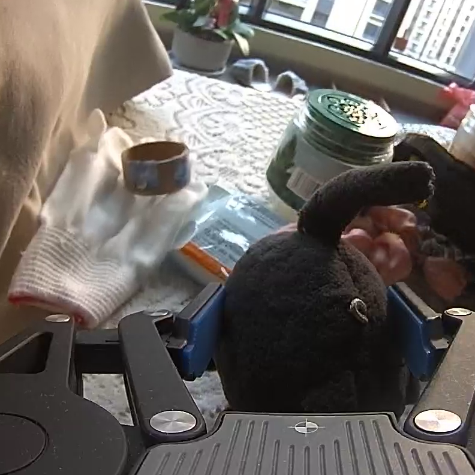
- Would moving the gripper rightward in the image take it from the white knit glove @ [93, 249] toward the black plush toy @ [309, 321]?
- Yes.
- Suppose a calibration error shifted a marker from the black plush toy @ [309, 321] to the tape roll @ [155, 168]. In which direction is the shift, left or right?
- Left.
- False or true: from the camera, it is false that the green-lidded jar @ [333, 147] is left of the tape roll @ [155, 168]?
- True.
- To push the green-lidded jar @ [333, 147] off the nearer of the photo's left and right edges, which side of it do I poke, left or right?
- Left.
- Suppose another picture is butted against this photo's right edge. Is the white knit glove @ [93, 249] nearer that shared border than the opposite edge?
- No.
